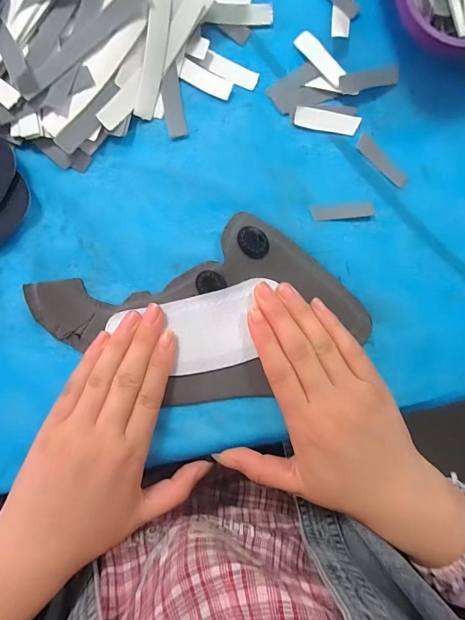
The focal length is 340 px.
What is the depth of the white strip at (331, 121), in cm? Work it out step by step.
Opposite edges: (294, 115), (359, 126)
Actual span ≈ 4.8 cm
Apparent span = √((359 − 294)² + (126 − 115)²) = 66 px
Depth = focal length × actual span ÷ apparent span = 340 × 4.8 ÷ 66 = 24.7 cm
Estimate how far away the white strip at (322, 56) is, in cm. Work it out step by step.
Opposite edges: (295, 39), (339, 86)
Actual span ≈ 4.5 cm
Apparent span = √((339 − 295)² + (86 − 39)²) = 64 px
Depth = focal length × actual span ÷ apparent span = 340 × 4.5 ÷ 64 = 23.9 cm
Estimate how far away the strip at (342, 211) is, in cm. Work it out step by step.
Opposite edges: (311, 214), (374, 210)
Actual span ≈ 4.5 cm
Apparent span = √((374 − 311)² + (214 − 210)²) = 63 px
Depth = focal length × actual span ÷ apparent span = 340 × 4.5 ÷ 63 = 24.3 cm
